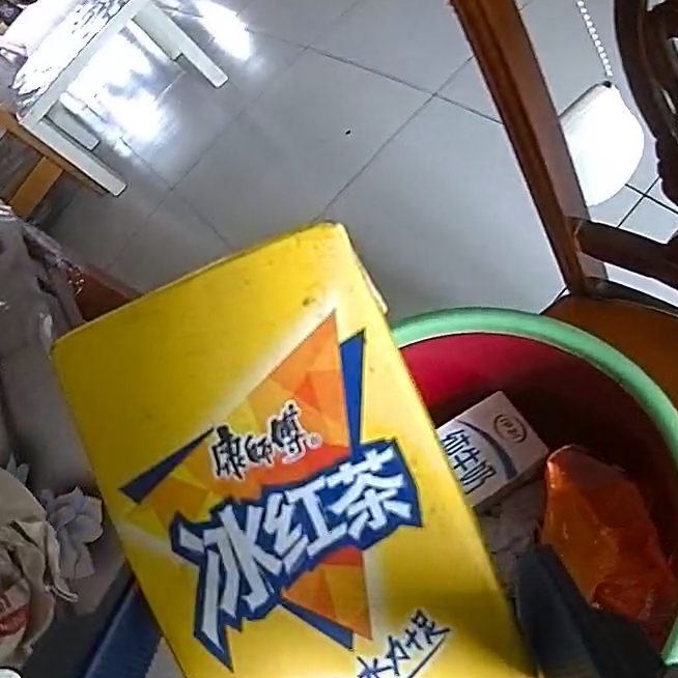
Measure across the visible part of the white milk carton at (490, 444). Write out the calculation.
Physical size ≈ 5.2 cm
Edge pixels: (469, 408), (513, 484)
Apparent size = sqrt((513 - 469)^2 + (484 - 408)^2) = 88 px
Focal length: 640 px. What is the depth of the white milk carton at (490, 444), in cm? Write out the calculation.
Depth = focal length * physical size / apparent size = 640 * 5.2 / 88 = 37.8 cm
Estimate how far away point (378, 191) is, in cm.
133.3
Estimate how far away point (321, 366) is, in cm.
10.2
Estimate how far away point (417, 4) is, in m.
1.527
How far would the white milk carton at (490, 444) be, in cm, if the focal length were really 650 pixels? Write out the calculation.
Depth = focal length * physical size / apparent size = 650 * 5.2 / 88 = 38.4 cm
